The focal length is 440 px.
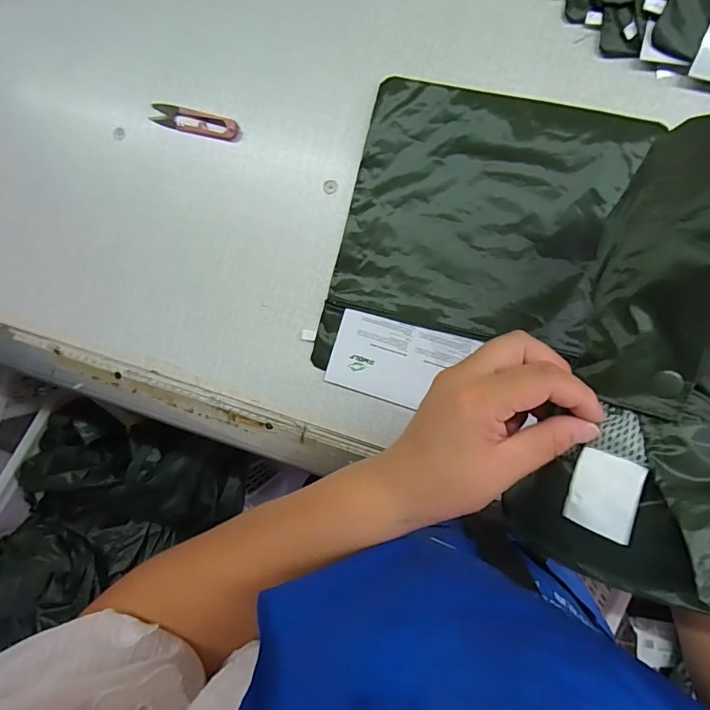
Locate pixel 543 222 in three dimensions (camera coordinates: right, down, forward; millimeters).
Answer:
(176, -124, 414)

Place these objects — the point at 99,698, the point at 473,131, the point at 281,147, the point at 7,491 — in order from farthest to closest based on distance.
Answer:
the point at 7,491 > the point at 281,147 > the point at 473,131 > the point at 99,698

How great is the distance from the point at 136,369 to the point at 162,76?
32.7cm

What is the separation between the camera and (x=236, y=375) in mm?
469

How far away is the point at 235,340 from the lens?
468 mm

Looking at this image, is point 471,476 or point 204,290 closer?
point 471,476

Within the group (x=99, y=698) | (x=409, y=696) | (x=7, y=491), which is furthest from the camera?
(x=7, y=491)

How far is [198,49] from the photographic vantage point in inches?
19.25

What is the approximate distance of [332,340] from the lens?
445mm

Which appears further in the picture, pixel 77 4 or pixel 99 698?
pixel 77 4

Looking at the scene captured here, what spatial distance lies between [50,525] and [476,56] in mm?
1297

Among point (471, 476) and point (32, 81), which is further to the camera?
point (32, 81)

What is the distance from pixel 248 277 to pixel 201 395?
13.5cm

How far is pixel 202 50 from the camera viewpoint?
1.604 ft

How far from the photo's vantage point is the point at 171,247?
483 mm

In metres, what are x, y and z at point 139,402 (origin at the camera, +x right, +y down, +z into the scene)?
(-0.236, 0.053, 0.485)

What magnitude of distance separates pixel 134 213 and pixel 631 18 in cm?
51.9

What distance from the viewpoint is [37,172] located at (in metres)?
0.502

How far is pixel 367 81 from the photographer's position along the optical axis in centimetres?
44.3

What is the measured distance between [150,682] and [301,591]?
3.26 inches

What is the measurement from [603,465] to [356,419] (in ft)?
0.819

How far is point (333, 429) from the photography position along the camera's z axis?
1.478ft

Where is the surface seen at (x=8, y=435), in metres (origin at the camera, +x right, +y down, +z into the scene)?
(-1.142, 0.264, 1.456)
